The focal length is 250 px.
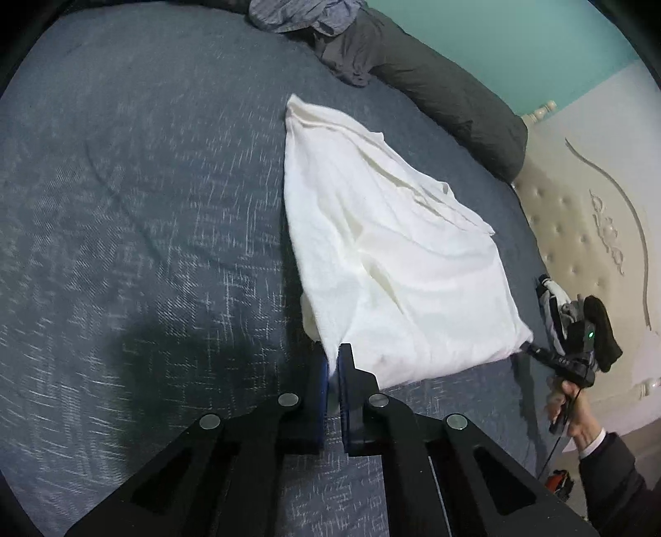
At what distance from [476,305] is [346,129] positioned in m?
0.267

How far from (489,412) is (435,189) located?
344 millimetres

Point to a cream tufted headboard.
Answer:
[578, 215]

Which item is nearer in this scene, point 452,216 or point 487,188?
point 452,216

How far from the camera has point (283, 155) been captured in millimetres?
210

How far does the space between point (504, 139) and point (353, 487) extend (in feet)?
3.672

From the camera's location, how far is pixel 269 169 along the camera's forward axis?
0.637 feet

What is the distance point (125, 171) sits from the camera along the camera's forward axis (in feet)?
0.396

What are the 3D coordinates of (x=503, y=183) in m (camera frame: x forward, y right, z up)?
(0.883, 0.766, 0.439)

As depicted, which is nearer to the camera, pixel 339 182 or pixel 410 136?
pixel 339 182

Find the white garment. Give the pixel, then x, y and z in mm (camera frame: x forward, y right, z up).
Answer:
(384,248), at (211, 45, 28)

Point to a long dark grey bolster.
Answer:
[446, 99]

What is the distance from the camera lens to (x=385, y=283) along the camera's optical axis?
0.195m

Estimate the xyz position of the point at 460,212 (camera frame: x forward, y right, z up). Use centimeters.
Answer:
(38.1, 21.7, 11.6)

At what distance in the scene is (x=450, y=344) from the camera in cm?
21.9

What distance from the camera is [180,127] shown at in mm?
157

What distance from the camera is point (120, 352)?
0.092 metres

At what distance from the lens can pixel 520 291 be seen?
0.522 metres

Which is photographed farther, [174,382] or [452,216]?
[452,216]

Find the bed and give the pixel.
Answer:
[145,198]

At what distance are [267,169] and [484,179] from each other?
0.832m
